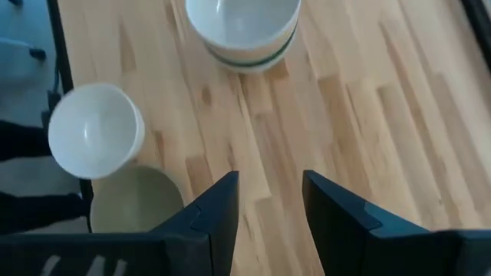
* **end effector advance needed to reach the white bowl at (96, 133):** 323 millimetres
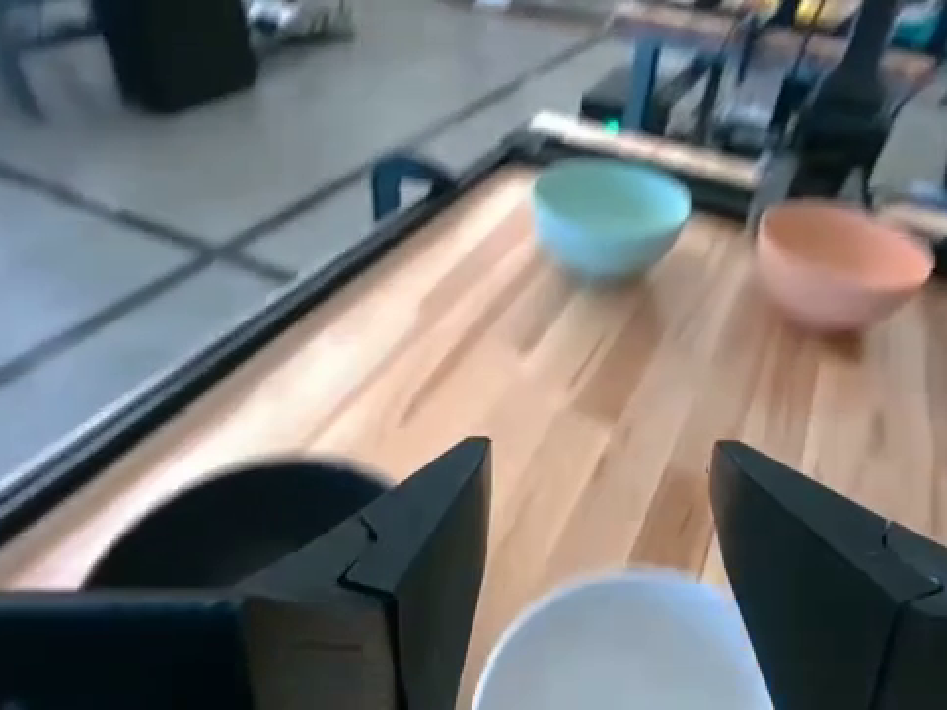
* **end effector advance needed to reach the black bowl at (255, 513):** 182 millimetres
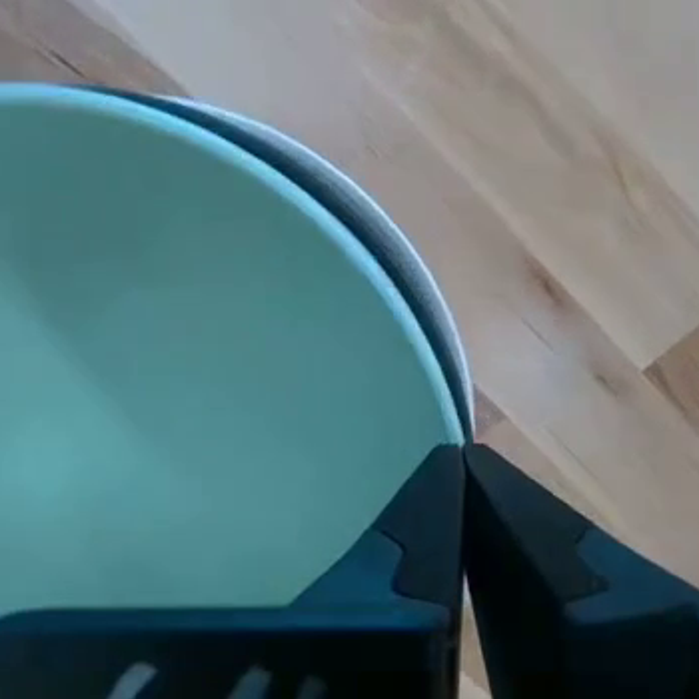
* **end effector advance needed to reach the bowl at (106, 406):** 56 millimetres
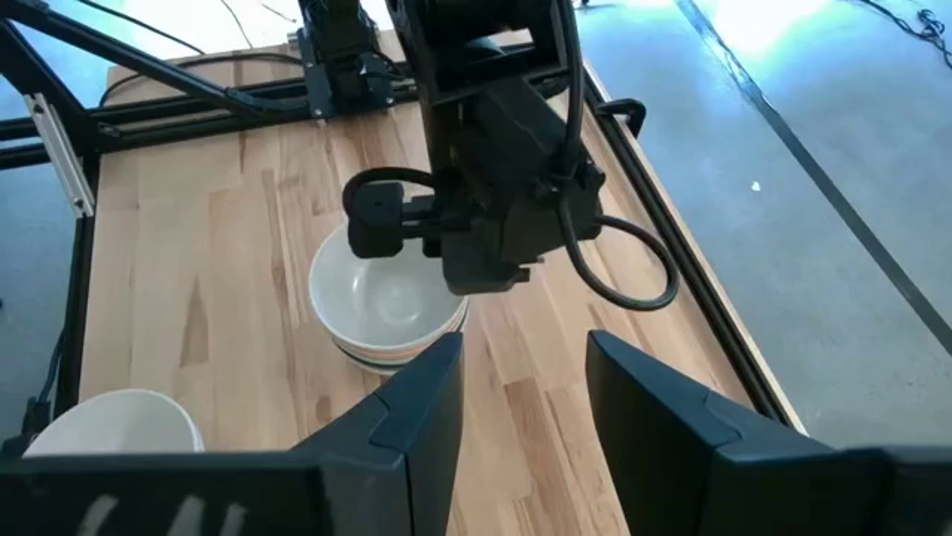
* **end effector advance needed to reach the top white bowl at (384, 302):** 385 millimetres
